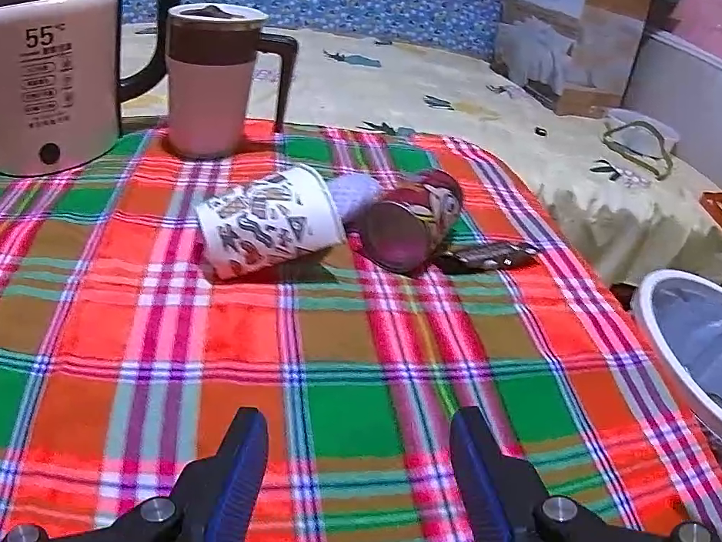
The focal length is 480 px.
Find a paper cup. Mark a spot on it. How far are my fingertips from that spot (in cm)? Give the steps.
Where the fingertips would meet: at (362, 418), depth ≈ 13.1 cm
Paper cup: at (275, 219), depth ≈ 27.2 cm
Ahead = object depth - fingertip depth = 27.2 - 13.1 = 14.1 cm
Right of the fingertips ≈ -5.1 cm
Down from the fingertips ≈ -7.9 cm
Distance = √(ahead² + right² + down²) = √(14.1² + (-5.1)² + (-7.9)²) = 16.9 cm
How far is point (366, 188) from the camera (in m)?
0.354
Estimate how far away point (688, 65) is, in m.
1.070
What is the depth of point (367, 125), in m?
0.785
